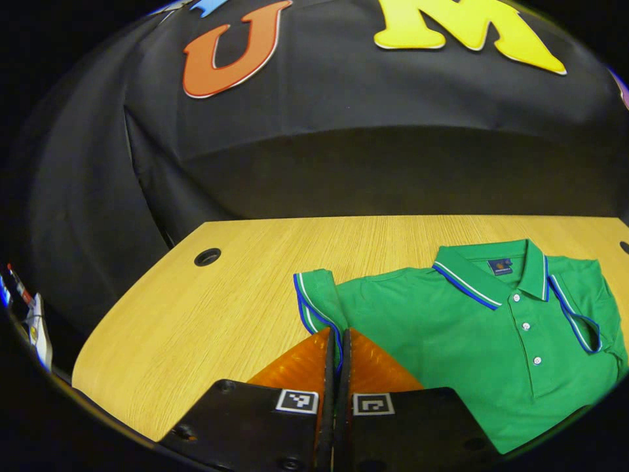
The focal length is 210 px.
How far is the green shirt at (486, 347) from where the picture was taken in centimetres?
10.2 centimetres

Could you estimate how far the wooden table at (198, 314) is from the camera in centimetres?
22.7 centimetres

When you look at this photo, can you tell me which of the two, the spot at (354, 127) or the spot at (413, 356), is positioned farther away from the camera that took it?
the spot at (354, 127)

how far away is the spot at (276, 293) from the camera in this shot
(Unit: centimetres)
23.5 centimetres

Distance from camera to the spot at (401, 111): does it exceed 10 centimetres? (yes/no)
yes

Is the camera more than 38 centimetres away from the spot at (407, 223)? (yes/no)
no

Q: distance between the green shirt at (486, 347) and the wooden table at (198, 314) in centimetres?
31.4 centimetres

